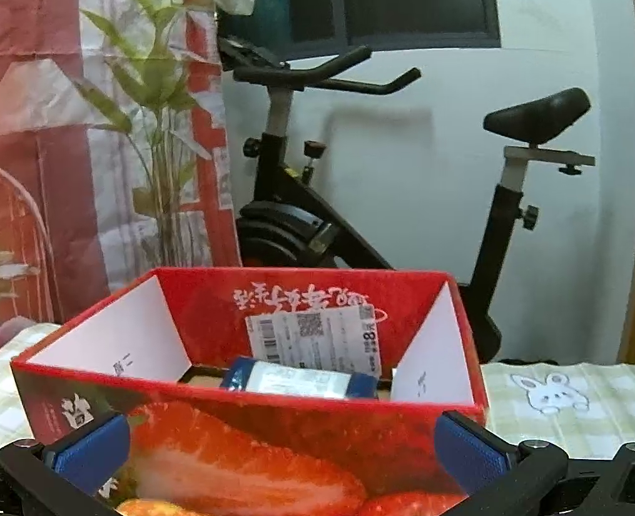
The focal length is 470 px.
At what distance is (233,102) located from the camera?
1.269 m

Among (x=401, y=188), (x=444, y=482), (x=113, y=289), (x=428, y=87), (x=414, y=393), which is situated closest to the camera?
(x=444, y=482)

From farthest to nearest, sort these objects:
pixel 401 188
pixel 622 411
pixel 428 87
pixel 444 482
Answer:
1. pixel 401 188
2. pixel 428 87
3. pixel 622 411
4. pixel 444 482

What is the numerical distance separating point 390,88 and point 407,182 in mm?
274

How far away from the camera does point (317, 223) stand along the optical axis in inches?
45.11

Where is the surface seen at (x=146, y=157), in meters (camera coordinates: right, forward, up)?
(-0.330, 0.859, 0.203)

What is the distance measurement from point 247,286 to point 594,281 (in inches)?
40.39

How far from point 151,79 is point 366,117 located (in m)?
0.666

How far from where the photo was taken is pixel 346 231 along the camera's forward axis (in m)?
1.126

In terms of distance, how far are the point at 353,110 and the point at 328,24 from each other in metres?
0.365

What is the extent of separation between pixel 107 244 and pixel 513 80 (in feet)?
3.483

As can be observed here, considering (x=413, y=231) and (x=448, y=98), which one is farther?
(x=413, y=231)

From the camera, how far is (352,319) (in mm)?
442

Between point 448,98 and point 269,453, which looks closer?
point 269,453

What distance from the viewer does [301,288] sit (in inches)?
17.57

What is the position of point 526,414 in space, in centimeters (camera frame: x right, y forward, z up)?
(20.4, 39.9, -14.5)

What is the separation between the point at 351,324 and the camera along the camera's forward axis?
1.455 ft

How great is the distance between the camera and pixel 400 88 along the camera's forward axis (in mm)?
1178

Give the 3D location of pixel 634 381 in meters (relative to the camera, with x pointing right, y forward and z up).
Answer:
(0.368, 0.432, -0.130)

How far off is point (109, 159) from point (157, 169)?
12.6cm

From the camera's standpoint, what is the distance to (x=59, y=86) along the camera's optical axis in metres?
0.659

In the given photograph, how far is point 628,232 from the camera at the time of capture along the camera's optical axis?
78.2 cm

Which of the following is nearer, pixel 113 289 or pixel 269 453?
pixel 269 453
